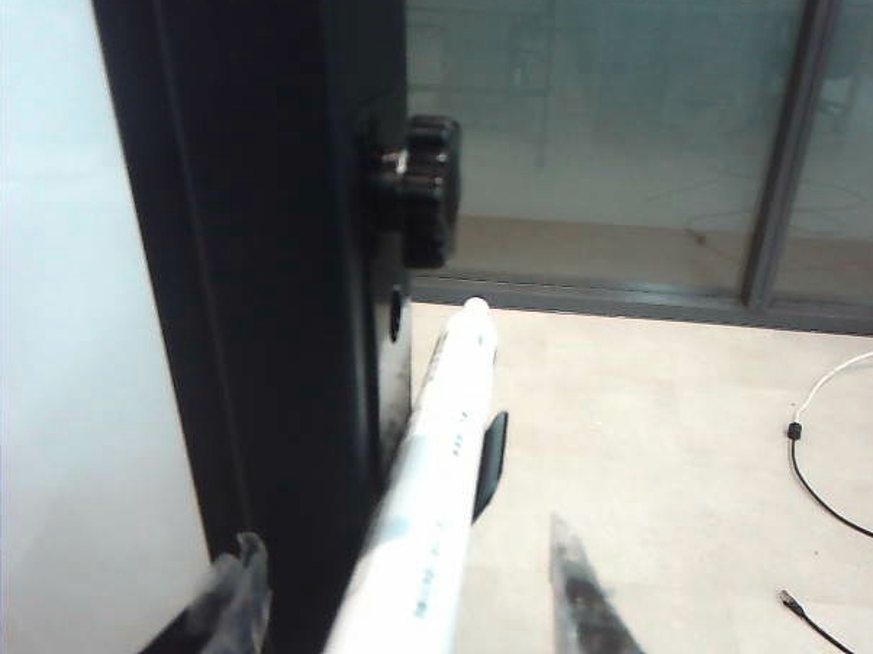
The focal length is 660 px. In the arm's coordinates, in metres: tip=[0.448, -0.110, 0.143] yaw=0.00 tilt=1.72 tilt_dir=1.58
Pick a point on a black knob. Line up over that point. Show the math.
Black knob: at (418, 192)
Spot straight below the gripper: (409, 560)
Gap right in the picture ≈ -0.001 m
Gap up in the picture ≈ 0.013 m
Picture right, in the arm's axes = (cos(yaw), sin(yaw)) = (cos(0.00), sin(0.00)) = (1.000, 0.000)
Picture up, in the arm's axes = (-sin(yaw), cos(yaw)) = (0.000, 1.000)
Move = gap right × picture right + gap up × picture up = -0.001 × (1.000, 0.000) + 0.013 × (0.000, 1.000) = (-0.001, 0.013) m
Goal = tip + move = (0.448, -0.110) + (-0.001, 0.013) = (0.447, -0.097) m
Length of the move = √((-0.001)² + 0.013²) = 0.013 m
Lined up before the move (within 0.02 m)? 0.013 < 0.02, so yes
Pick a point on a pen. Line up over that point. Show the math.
Pen: at (432, 495)
Spot straight below the gripper: (409, 560)
Gap right in the picture ≈ 0.003 m
Gap up in the picture ≈ 0.009 m
Picture right, in the arm's axes = (cos(yaw), sin(yaw)) = (cos(0.00), sin(0.00)) = (1.000, 0.000)
Picture up, in the arm's axes = (-sin(yaw), cos(yaw)) = (0.000, 1.000)
Move = gap right × picture right + gap up × picture up = 0.003 × (1.000, 0.000) + 0.009 × (0.000, 1.000) = (0.003, 0.009) m
Goal = tip + move = (0.448, -0.110) + (0.003, 0.009) = (0.451, -0.101) m
Length of the move = √(0.003² + 0.009²) = 0.009 m
Lined up before the move (within 0.02 m)? 0.009 < 0.02, so yes
